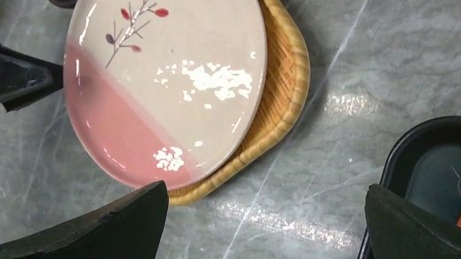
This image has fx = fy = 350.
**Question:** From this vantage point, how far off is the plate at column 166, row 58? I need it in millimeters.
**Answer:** About 285 mm.

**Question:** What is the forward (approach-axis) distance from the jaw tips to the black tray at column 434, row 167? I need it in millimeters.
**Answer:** About 53 mm.

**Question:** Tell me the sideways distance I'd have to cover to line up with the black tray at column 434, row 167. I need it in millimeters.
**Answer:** Right 108 mm.

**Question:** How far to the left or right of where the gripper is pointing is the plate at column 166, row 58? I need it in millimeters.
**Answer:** Left 86 mm.

